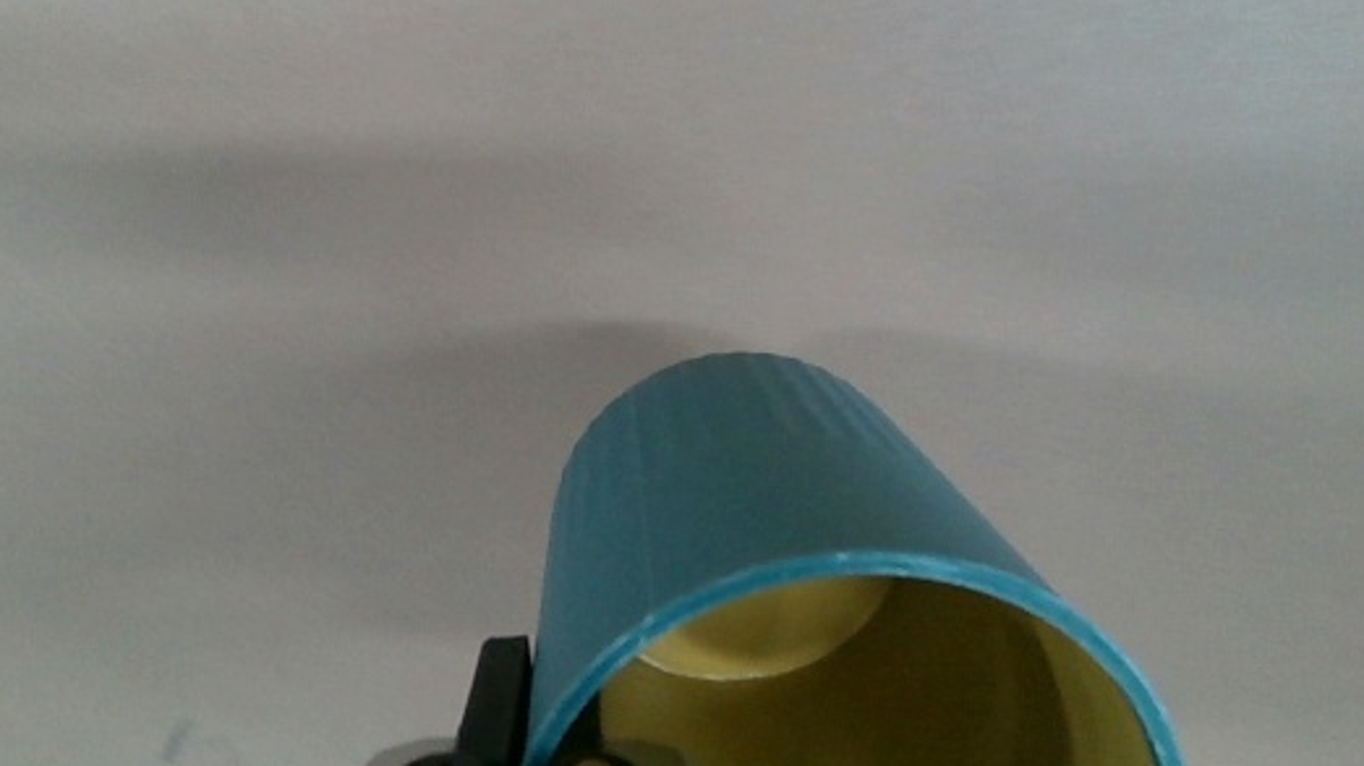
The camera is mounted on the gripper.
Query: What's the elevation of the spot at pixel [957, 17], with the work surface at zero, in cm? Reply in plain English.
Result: It's 0.0 centimetres up.
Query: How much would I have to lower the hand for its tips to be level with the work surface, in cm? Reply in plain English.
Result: The tips are 11.9 centimetres up.
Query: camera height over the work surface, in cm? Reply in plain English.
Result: The camera is at 25.6 centimetres.
